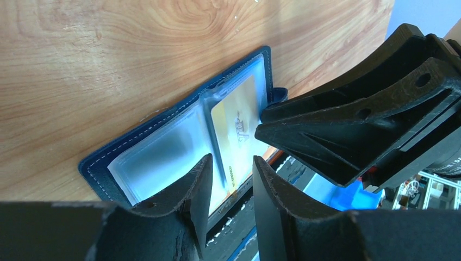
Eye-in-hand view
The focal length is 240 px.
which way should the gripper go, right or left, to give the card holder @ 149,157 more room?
Right.
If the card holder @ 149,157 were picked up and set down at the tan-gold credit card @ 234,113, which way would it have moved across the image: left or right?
Right.
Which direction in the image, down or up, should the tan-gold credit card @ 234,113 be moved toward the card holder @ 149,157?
Down.
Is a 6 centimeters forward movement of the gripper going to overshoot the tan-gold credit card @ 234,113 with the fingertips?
Yes.
